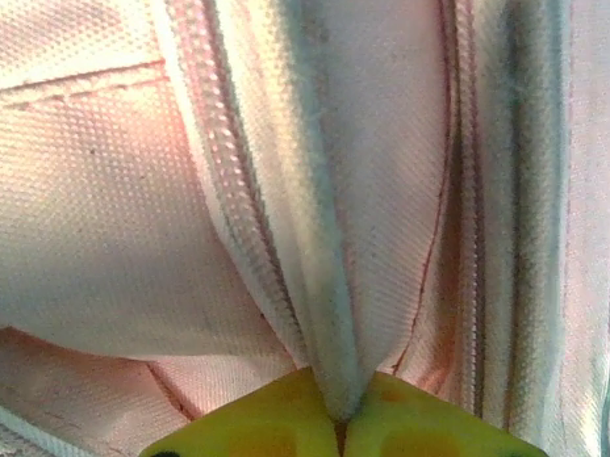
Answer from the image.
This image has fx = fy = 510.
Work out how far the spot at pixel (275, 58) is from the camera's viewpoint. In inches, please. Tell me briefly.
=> From the lens, the spot at pixel (275, 58) is about 2.5 in away.
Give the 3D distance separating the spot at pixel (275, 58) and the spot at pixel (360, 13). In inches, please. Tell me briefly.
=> Straight-line distance, the spot at pixel (275, 58) to the spot at pixel (360, 13): 0.6 in.
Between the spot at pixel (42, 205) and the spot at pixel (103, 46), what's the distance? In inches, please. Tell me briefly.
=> From the spot at pixel (42, 205) to the spot at pixel (103, 46) it is 1.0 in.
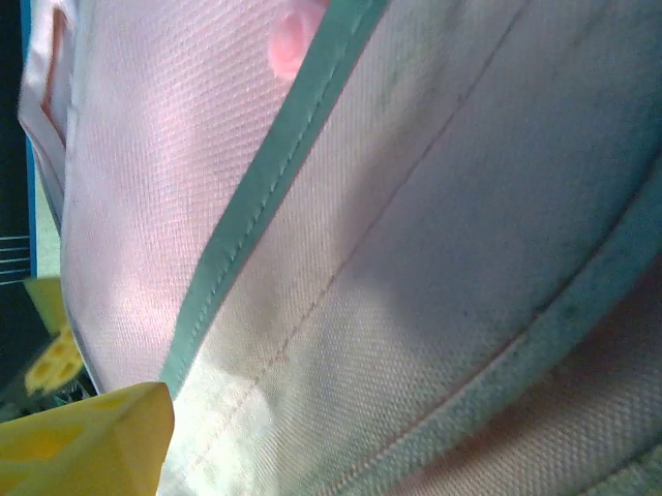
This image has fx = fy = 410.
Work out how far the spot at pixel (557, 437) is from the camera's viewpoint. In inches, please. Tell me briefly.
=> From the lens, the spot at pixel (557, 437) is about 2.9 in away.
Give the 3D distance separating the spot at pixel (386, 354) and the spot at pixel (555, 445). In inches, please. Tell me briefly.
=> Straight-line distance, the spot at pixel (386, 354) to the spot at pixel (555, 445): 1.4 in.
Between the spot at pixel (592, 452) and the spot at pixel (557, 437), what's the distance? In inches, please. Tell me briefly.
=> From the spot at pixel (592, 452) to the spot at pixel (557, 437) it is 0.4 in.
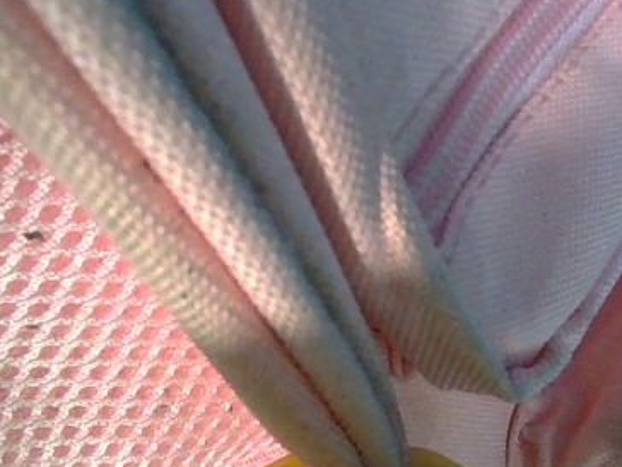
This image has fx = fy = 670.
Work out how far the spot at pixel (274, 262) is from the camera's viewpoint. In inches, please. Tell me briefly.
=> From the lens, the spot at pixel (274, 262) is about 2.6 in away.
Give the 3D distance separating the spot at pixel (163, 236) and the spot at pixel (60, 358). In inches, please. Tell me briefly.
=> Straight-line distance, the spot at pixel (163, 236) to the spot at pixel (60, 358): 1.1 in.
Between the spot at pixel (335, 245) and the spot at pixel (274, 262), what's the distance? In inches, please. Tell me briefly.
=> From the spot at pixel (335, 245) to the spot at pixel (274, 262) it is 0.5 in.
